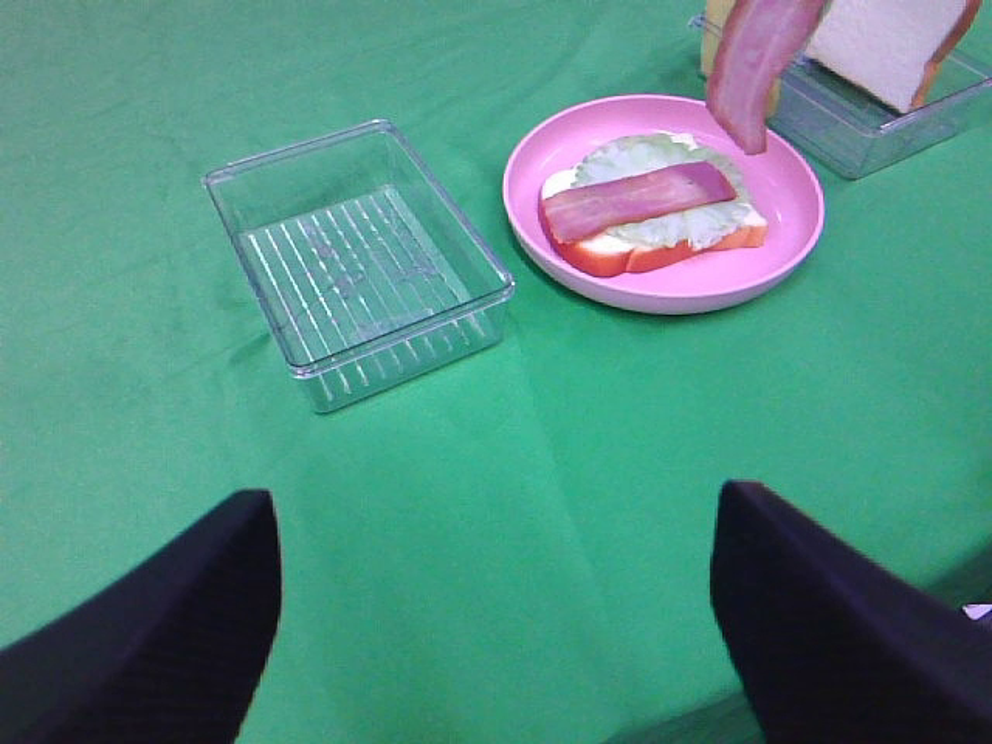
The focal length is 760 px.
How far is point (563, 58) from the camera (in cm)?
68.1
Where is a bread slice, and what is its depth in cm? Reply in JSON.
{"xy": [887, 45], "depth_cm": 60.4}
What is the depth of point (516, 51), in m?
0.688
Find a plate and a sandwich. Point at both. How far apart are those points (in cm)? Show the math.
Plate: pixel (715, 279), depth: about 49.4 cm
Sandwich: pixel (648, 202), depth: about 50.3 cm
Difference in the image plane: about 6.6 cm
Depth difference = 50.3 - 49.4 = 0.9 cm
Total distance = sqrt(difference in the image plane^2 + depth difference^2) = sqrt(6.6^2 + 0.9^2) = 6.7 cm
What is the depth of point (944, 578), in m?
0.374
